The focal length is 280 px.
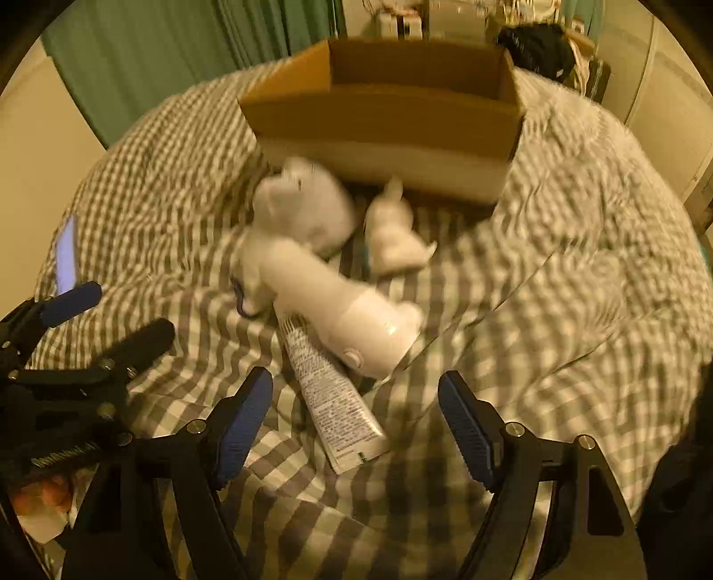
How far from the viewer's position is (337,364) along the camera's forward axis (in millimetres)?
159

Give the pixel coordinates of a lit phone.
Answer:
(67, 256)

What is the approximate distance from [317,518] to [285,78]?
33.6 centimetres

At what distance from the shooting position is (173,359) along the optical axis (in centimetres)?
19.0

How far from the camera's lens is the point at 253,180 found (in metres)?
0.282

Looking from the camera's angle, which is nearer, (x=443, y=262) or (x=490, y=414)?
(x=490, y=414)

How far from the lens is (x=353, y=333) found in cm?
14.3

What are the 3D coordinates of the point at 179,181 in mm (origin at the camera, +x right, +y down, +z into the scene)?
(-258, -173, 314)

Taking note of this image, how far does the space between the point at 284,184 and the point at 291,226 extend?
29mm

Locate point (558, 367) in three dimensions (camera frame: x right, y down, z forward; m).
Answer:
(0.119, 0.040, 0.126)

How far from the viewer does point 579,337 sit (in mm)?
132

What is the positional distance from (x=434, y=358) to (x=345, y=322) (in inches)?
2.38

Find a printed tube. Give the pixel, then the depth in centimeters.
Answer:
[332, 392], 15.2 centimeters

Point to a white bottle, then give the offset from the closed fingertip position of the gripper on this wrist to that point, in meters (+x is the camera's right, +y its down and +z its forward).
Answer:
(352, 312), offset (-0.003, -0.030, 0.015)

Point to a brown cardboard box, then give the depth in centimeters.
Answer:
(383, 120), 15.6 centimeters

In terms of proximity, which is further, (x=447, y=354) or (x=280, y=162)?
(x=280, y=162)

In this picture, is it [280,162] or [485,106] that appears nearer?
[485,106]

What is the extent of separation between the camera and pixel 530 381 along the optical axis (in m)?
0.123

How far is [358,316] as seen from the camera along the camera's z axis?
5.67 inches

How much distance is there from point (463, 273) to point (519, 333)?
0.065 m

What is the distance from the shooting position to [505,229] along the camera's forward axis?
0.692 ft
